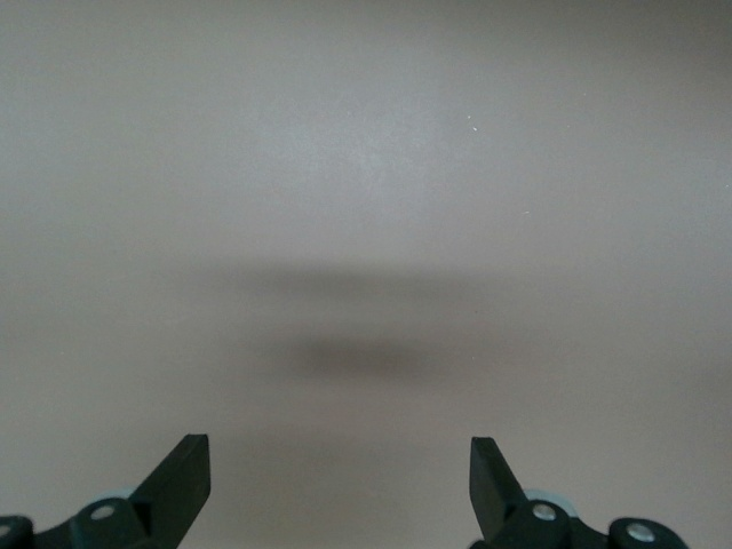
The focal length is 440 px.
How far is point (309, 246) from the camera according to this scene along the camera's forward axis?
1.464 ft

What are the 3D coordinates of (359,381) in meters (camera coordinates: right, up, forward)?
(-0.010, -0.106, 0.468)

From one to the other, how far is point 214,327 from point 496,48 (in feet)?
1.281

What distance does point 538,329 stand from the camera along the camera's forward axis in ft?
1.515

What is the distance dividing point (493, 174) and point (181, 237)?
31.6 centimetres

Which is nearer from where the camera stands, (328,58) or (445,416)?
(328,58)

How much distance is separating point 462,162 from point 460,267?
4.05 inches

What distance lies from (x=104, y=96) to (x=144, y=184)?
0.292 ft

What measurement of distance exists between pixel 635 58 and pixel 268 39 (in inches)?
13.76

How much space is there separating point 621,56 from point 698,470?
1.461ft

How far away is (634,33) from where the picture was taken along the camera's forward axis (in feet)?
1.373

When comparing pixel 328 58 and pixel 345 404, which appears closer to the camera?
pixel 328 58

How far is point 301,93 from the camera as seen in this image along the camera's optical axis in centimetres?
42.3

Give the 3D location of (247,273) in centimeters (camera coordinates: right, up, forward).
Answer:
(-12.3, 0.7, 44.9)

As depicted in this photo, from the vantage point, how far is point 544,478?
0.514 metres

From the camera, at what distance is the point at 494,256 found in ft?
1.474

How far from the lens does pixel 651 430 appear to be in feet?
1.571

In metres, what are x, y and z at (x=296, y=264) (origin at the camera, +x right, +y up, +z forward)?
(-0.073, 0.016, 0.449)

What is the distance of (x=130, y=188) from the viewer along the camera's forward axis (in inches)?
17.12

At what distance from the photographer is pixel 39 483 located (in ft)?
1.597
